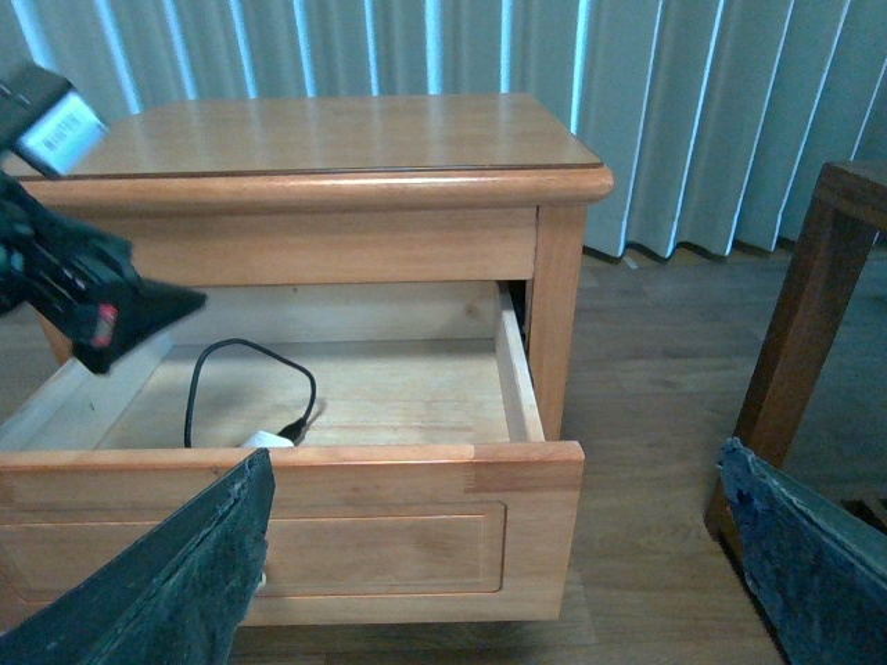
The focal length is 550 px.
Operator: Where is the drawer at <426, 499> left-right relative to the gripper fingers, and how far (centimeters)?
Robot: left: 1.8
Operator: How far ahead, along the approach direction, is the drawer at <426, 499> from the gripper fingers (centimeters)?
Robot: 13.4
